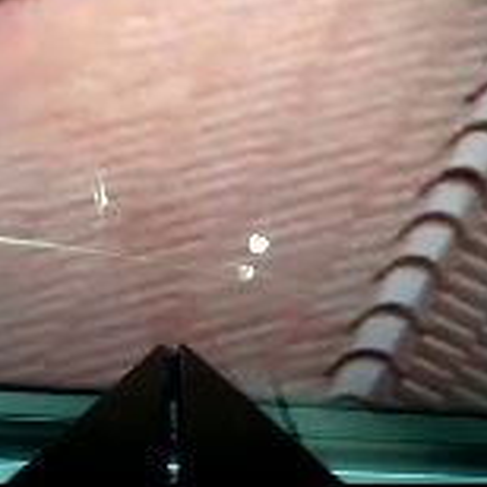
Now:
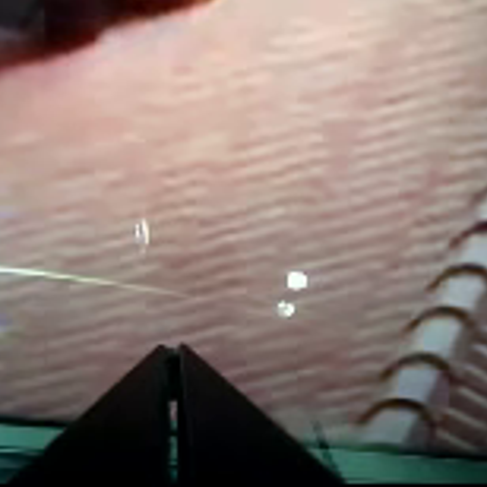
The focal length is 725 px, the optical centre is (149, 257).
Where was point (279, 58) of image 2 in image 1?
[239, 0]
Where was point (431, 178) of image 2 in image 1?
[398, 125]
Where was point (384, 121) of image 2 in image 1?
[349, 66]
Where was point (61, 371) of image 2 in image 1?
[22, 332]
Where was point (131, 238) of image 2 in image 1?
[88, 194]
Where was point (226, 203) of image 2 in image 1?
[186, 156]
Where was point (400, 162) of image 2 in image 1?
[366, 109]
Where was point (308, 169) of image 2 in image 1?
[271, 118]
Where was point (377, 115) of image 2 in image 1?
[342, 60]
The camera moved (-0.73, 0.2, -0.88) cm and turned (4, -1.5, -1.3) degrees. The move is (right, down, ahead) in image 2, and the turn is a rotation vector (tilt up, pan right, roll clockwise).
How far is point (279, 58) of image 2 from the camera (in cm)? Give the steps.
Match in image 1: (239, 0)
Lens distortion: small
Without the rotation = (239, 0) rotated by (-4, 1.5, 1.3) degrees = (261, 57)
Disparity in x = 261 - 279 = -18 px
Pixels from centre = 261 - 149 = 112 px
Depth = (focal length × move right - pixels from centre × move ahead) / disparity = (725 × (-0.73) - 112 × (-0.88)) / (-18) = (-529.25 - (-98.56)) / (-18) = -430.69 / (-18) = 23.9 cm
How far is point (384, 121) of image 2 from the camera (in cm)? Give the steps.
Match in image 1: (349, 66)
Lens distortion: small
Without the rotation = (349, 66) rotated by (-4, 1.5, 1.3) degrees = (370, 123)
Disparity in x = 370 - 384 = -14 px
Pixels from centre = 370 - 149 = 221 px
Depth = (focal length × move right - pixels from centre × move ahead) / disparity = (725 × (-0.73) - 221 × (-0.88)) / (-14) = (-529.25 - (-194.48)) / (-14) = -334.77 / (-14) = 23.9 cm
